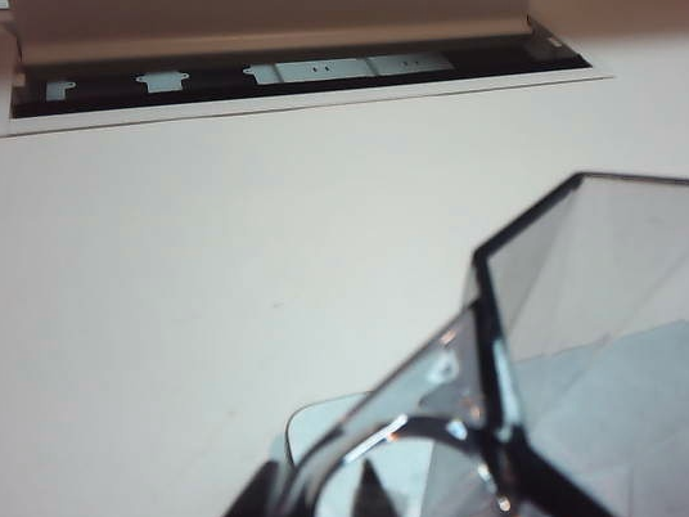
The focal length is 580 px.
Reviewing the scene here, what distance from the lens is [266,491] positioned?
8.8 cm

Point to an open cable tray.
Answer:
(289, 66)

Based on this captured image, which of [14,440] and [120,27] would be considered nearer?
[14,440]

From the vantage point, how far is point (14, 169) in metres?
0.285

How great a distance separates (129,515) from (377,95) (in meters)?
0.268

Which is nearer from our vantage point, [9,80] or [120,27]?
[9,80]

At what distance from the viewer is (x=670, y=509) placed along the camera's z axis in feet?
0.540

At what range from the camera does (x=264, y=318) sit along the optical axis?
231mm

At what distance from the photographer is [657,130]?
1.168 ft

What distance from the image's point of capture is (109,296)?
23.4 centimetres

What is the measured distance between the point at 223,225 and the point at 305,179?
5.2cm

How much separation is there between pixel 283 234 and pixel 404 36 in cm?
23.5

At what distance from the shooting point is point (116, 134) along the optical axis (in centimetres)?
31.0

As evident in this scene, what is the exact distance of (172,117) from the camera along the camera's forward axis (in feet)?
1.071

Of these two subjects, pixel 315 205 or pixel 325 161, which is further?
pixel 325 161

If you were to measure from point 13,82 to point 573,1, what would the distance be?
1.441 ft

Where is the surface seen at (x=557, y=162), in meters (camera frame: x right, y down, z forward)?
(0.120, -0.054, 0.323)

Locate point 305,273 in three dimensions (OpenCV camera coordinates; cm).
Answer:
(-1.7, 0.6, 24.9)
